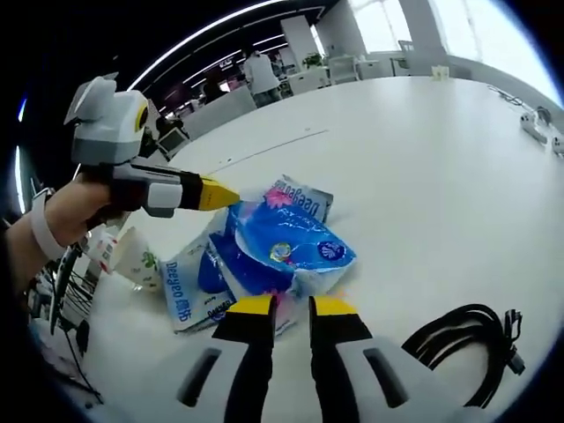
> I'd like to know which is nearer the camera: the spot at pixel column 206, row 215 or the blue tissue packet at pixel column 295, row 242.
the blue tissue packet at pixel column 295, row 242
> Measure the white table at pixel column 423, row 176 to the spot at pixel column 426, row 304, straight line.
15.5 centimetres
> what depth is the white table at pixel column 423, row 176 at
18.5 centimetres
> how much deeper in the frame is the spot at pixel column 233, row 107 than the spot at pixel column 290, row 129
47.4 centimetres
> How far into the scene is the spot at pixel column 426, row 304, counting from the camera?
10.1 centimetres
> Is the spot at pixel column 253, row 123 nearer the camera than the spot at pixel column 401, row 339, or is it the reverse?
the spot at pixel column 401, row 339
